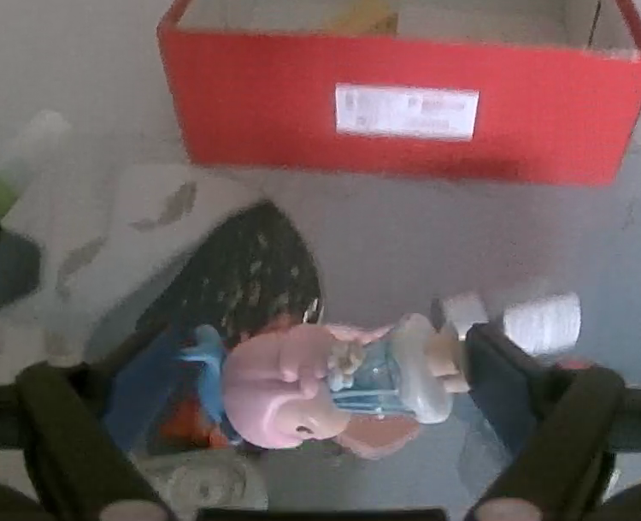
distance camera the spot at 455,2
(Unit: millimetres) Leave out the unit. 486
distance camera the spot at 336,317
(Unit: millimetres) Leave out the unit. 329
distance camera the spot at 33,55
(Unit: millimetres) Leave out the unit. 499
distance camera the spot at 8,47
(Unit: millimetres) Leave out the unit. 511
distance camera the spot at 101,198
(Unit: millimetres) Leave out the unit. 389
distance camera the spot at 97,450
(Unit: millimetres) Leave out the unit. 78
